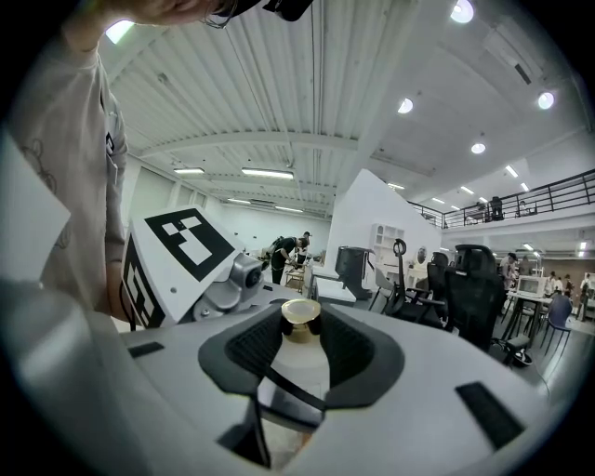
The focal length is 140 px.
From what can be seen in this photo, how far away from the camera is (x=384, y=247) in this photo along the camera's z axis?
3713 millimetres

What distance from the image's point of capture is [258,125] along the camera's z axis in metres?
1.80

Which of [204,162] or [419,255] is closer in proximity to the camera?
[204,162]

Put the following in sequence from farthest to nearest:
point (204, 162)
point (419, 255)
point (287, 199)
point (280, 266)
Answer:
point (287, 199) > point (419, 255) > point (204, 162) > point (280, 266)

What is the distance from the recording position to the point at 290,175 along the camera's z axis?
271.1 cm

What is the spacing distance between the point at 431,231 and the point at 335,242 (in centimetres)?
363.5

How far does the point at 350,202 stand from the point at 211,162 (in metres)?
4.00

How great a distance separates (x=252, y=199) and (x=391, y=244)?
5199 mm

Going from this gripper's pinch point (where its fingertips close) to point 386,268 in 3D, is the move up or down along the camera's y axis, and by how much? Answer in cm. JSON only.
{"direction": "down", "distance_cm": 78.0}

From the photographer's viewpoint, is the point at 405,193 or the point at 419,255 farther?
the point at 405,193

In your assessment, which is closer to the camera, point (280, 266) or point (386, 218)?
point (280, 266)

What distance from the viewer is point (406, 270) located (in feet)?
12.00

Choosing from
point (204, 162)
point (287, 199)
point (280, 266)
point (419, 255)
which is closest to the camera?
point (280, 266)

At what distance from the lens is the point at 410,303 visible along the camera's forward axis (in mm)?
1309

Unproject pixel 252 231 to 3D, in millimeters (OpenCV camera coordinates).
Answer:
(-1980, -257, 5535)

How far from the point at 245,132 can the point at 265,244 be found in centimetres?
413.7

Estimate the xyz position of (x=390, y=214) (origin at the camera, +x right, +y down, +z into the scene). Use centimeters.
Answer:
(269.3, -70.1, 383.2)

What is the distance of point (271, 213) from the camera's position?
18.266 ft

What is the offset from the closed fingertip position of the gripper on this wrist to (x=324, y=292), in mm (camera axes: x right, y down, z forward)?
(271, 559, 1386)

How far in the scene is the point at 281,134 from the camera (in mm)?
1868

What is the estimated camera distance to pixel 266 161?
2.89 metres

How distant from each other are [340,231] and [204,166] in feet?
14.14

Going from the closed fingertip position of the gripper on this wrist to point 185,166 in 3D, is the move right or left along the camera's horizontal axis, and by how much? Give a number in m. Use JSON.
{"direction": "left", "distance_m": 3.667}

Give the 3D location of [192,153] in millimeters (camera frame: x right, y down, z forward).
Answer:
(-2709, -2093, 2702)

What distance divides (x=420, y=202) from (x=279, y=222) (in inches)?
264.31

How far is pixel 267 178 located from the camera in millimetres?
3836

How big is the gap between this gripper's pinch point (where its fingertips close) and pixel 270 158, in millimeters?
3243
